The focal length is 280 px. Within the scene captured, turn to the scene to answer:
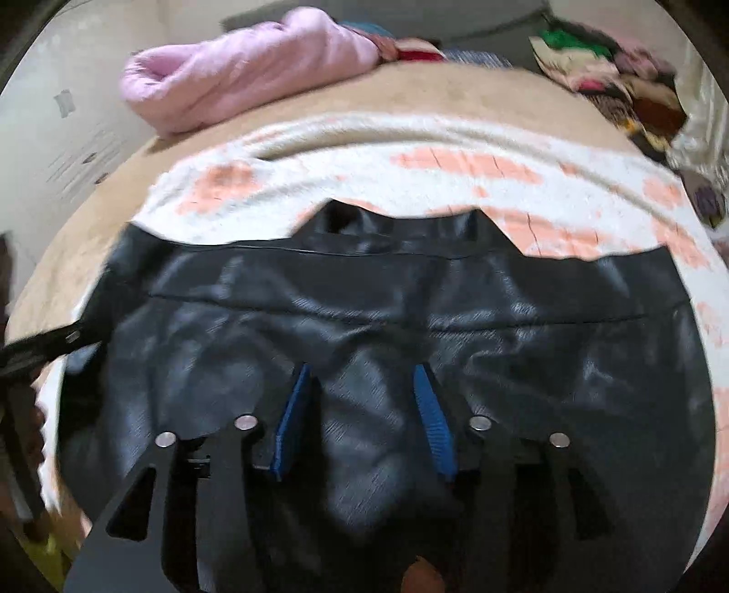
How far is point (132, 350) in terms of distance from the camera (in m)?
0.13

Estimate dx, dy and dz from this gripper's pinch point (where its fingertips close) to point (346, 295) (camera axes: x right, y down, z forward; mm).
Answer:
(-9, -39, 5)

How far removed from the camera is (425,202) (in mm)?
252

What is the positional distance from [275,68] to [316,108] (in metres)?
0.29

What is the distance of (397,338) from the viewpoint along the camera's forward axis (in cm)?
12.1

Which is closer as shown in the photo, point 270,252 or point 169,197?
point 270,252

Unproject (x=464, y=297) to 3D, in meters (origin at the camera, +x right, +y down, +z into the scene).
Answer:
(0.048, -0.001, 0.127)

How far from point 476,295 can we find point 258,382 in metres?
0.11

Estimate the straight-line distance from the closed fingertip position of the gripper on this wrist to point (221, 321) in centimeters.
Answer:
8.3

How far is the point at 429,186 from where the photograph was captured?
267 mm

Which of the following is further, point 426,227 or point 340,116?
point 340,116

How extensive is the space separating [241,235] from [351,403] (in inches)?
8.71

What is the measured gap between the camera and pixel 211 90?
0.57 metres

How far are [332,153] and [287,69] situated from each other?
58.7cm

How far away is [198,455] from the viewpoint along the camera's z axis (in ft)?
0.19

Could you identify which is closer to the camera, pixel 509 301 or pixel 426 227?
pixel 509 301

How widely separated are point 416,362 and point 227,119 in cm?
91.5

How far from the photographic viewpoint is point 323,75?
0.67 meters

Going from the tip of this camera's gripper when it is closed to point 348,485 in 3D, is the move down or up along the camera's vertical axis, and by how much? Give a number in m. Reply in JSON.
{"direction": "down", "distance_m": 0.028}

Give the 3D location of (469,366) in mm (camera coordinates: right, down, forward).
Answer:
(46, 28, 111)

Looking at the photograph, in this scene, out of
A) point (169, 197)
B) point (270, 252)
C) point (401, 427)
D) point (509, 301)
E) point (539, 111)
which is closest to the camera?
point (401, 427)

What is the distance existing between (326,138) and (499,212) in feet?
0.82

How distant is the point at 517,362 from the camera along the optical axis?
10.8 centimetres

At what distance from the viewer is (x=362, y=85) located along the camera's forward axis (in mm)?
650

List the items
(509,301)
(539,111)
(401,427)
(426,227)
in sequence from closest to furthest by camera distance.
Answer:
1. (401,427)
2. (509,301)
3. (426,227)
4. (539,111)

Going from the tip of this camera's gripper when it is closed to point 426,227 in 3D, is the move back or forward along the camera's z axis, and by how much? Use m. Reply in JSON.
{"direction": "forward", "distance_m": 0.062}

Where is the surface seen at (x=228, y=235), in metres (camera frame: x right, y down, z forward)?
(-0.141, -0.067, 0.263)
